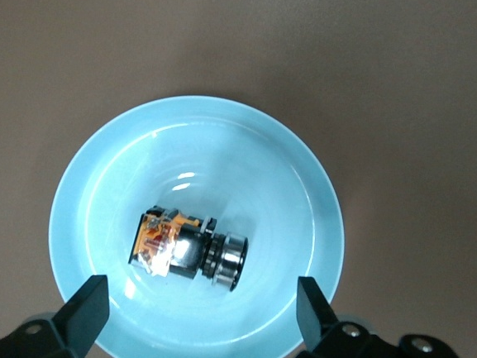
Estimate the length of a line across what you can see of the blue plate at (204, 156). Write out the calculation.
Actual size ≈ 18.3 cm
Edges: (50, 231), (342, 231)
Size in the image = 342 - 50 = 292 px
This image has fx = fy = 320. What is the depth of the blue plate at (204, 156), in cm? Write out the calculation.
Depth = focal length · actual size / size in the image = 320 · 18.3 / 292 = 20.1 cm
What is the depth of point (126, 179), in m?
0.207
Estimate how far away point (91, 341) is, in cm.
13.2
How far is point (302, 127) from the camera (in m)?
0.210
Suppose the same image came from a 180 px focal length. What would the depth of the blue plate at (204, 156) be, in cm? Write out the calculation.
Depth = focal length · actual size / size in the image = 180 · 18.3 / 292 = 11.3 cm
